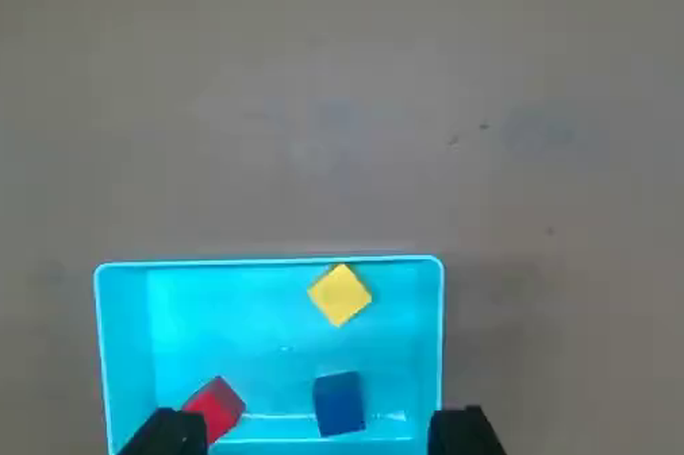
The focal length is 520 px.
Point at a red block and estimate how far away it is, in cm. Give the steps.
Position in the image: (216, 403)
Endpoints: (199, 390), (230, 427)
Size in pixels = √((230 - 199)² + (427 - 390)²) = 48 px
Physical size ≈ 5.1 cm
Distance = focal length · physical size / size in pixels = 520 · 5.1 / 48 = 55.2 cm
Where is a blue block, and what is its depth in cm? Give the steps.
Position in the image: (337, 390)
Endpoints: (334, 374), (344, 433)
Size in pixels = √((344 - 334)² + (433 - 374)²) = 60 px
Physical size ≈ 6.4 cm
Distance = focal length · physical size / size in pixels = 520 · 6.4 / 60 = 55.5 cm
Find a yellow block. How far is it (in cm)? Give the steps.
Position in the image: (339, 295)
Endpoints: (323, 275), (354, 313)
Size in pixels = √((354 - 323)² + (313 - 275)²) = 49 px
Physical size ≈ 4.9 cm
Distance = focal length · physical size / size in pixels = 520 · 4.9 / 49 = 52.0 cm
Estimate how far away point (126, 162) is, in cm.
56.3
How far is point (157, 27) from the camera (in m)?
0.545
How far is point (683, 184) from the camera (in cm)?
57.2
